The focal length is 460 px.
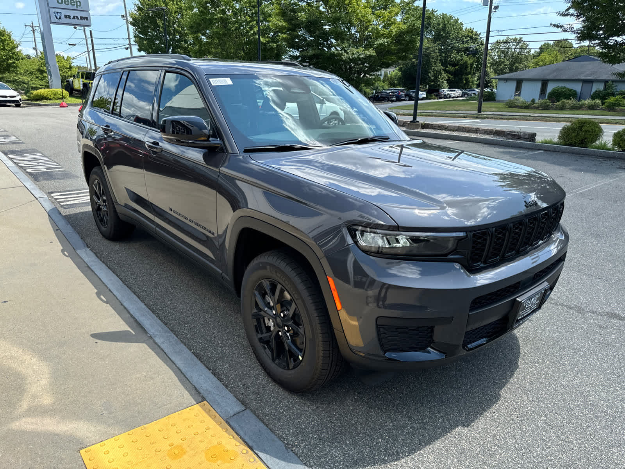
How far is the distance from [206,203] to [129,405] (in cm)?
130

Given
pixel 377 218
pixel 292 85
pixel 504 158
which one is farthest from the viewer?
pixel 504 158

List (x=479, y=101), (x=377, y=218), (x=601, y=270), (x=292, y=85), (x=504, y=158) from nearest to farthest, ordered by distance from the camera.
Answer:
1. (x=377, y=218)
2. (x=292, y=85)
3. (x=601, y=270)
4. (x=504, y=158)
5. (x=479, y=101)

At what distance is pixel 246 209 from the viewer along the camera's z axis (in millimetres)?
2664

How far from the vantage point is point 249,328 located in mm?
2898

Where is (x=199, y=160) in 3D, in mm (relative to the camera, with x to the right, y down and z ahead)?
(-757, -500, 3096)

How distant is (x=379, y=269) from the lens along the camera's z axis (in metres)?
2.06

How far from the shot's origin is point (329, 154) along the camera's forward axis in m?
2.92

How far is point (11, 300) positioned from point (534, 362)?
3981 millimetres

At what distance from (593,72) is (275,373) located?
60.2 meters

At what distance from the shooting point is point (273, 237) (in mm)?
2639

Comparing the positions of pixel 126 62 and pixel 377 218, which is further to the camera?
pixel 126 62

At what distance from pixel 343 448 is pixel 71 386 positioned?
1640mm

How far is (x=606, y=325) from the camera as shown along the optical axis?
3.49 metres

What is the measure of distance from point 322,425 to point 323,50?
106 ft

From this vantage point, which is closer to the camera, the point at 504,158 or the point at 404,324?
the point at 404,324

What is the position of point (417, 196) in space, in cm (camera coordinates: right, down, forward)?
(52, -19, 228)

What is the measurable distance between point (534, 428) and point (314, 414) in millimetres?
1179

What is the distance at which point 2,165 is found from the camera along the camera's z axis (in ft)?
30.2

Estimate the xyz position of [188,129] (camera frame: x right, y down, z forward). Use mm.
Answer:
(-775, -658, 2879)

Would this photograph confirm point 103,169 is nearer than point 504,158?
Yes

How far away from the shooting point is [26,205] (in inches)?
253

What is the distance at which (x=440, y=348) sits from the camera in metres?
2.19
